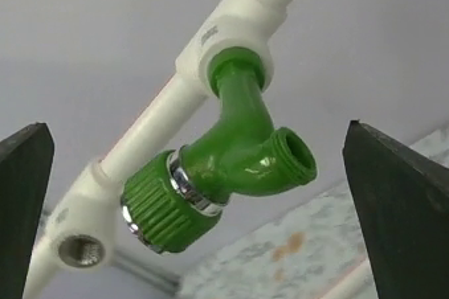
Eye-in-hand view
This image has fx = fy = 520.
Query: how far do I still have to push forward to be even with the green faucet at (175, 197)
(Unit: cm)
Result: Estimated 0.9 cm.
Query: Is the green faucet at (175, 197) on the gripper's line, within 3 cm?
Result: No.
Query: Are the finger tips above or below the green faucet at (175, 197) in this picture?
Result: The finger tips appear above the green faucet at (175, 197) in the picture.
